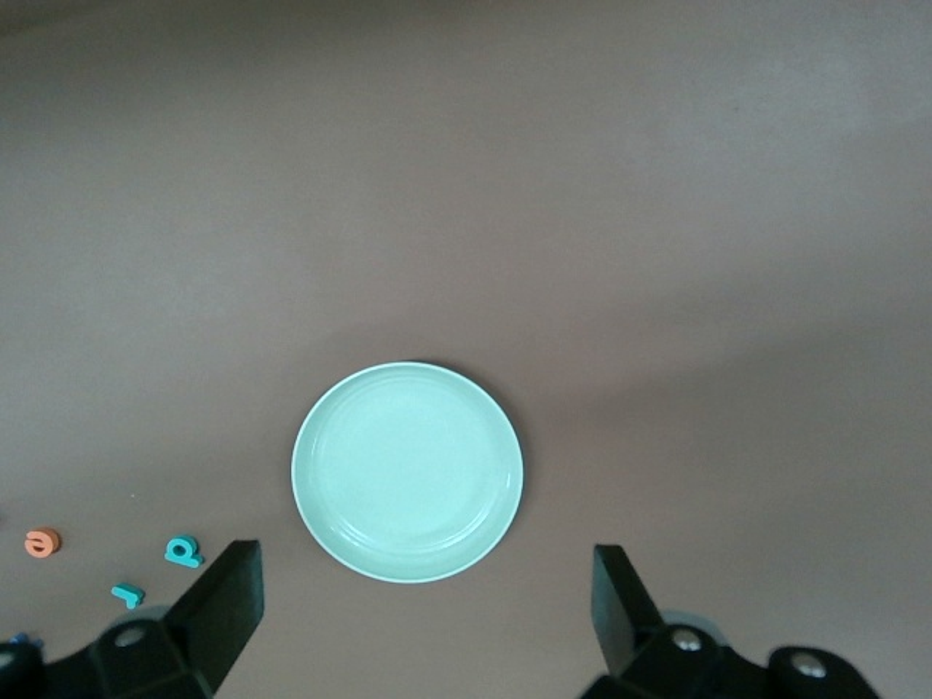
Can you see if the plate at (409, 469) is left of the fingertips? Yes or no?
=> yes
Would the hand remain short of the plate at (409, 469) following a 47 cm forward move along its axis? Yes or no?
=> no
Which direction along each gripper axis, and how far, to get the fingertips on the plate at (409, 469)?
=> left by 3.9 cm, down by 8.5 cm, forward by 33.3 cm
